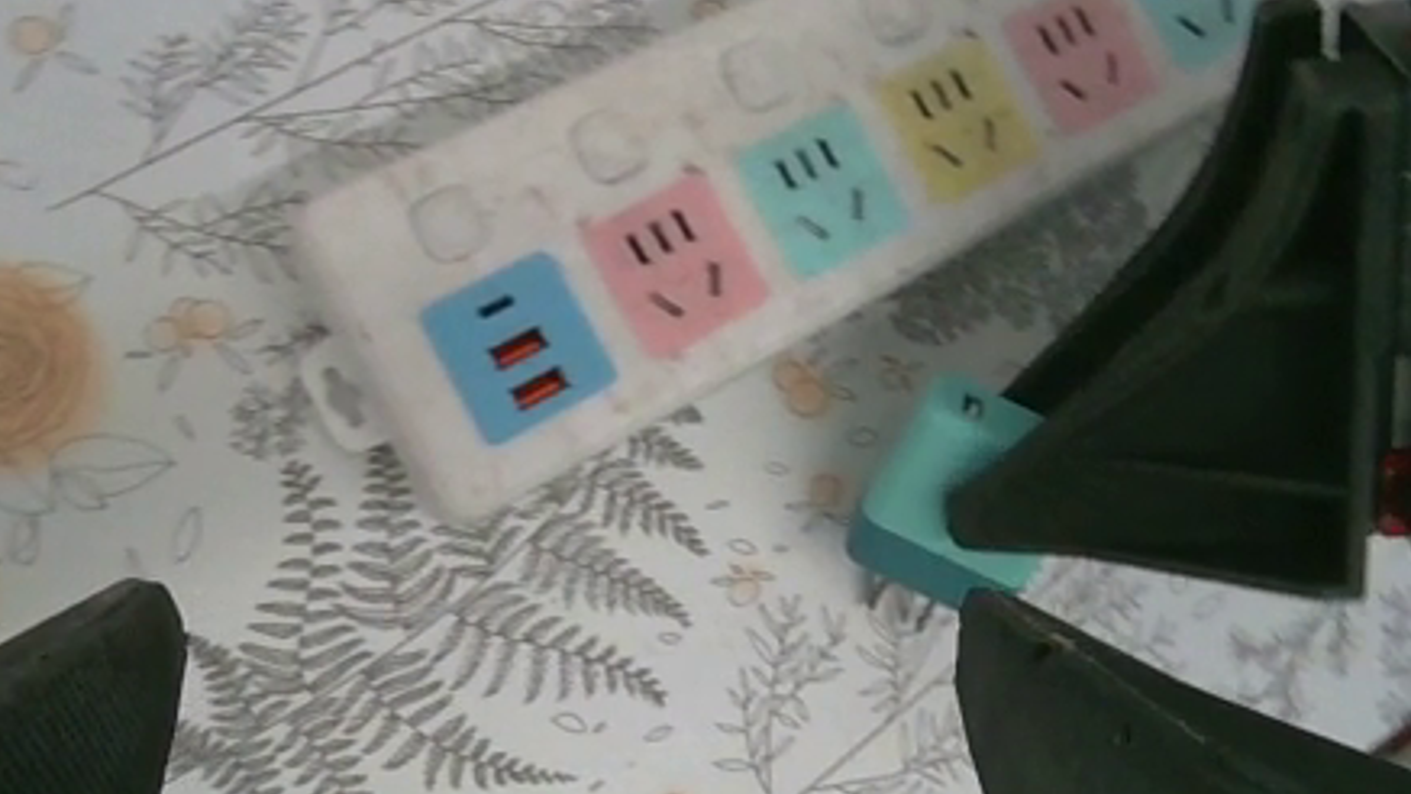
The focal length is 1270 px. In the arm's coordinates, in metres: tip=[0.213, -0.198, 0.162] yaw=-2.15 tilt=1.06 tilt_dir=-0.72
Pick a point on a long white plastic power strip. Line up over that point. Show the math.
Long white plastic power strip: pixel (824, 192)
Spot straight below the gripper: (412, 640)
Error right in the image ≈ 0.091 m
Error up in the image ≈ 0.105 m
Image right, in the arm's axes = (cos(yaw), sin(yaw)) = (cos(-2.15), sin(-2.15)) = (-0.547, -0.837)
Image up, in the arm's axes = (-sin(yaw), cos(yaw)) = (0.837, -0.547)
Move = error right × image right + error up × image up = 0.091 × (-0.547, -0.837) + 0.105 × (0.837, -0.547) = (0.038, -0.134) m
Target = tip + move = (0.213, -0.198) + (0.038, -0.134) = (0.251, -0.332) m
Length of the move = √(0.038² + (-0.134)²) = 0.139 m
Lined up already (within 0.02 m)? 0.139 ≥ 0.02, so no
